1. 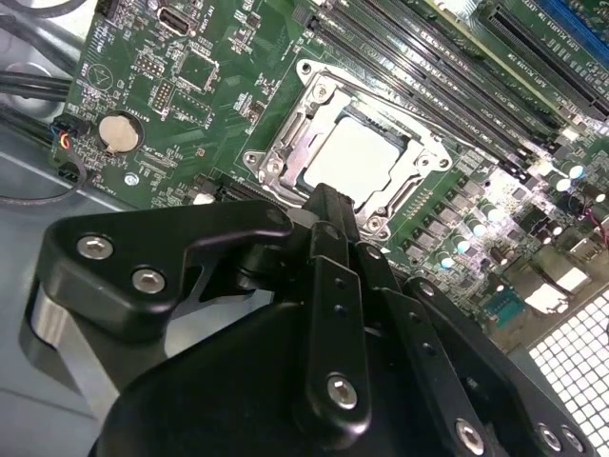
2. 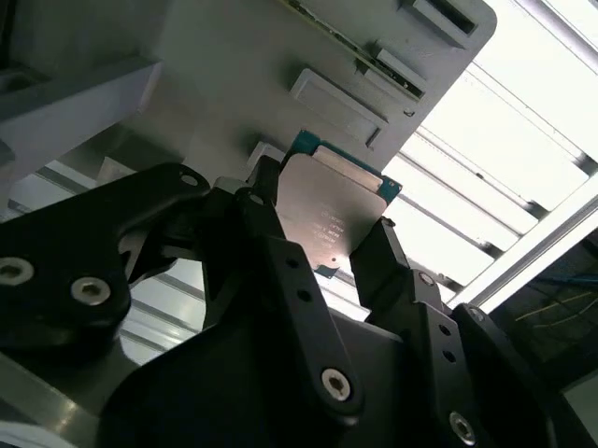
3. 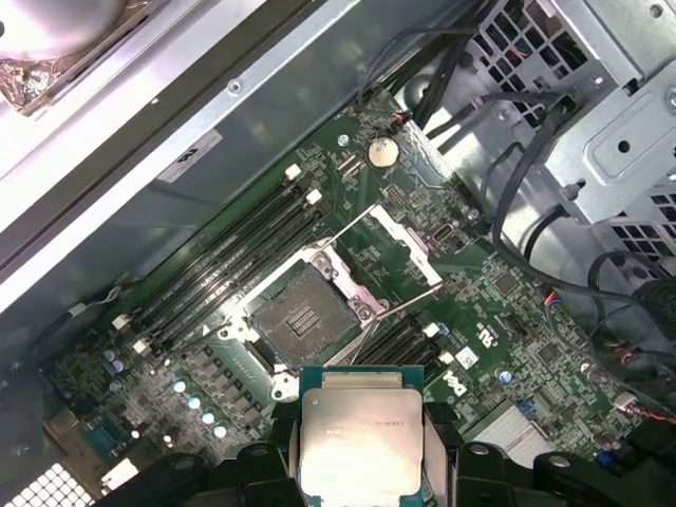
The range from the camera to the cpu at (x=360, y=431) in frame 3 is 14 cm.
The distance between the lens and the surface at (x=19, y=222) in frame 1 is 17 cm.
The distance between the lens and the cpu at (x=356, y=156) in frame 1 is 21 cm.
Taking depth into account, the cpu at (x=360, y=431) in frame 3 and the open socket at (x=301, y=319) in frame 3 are 15 cm apart.
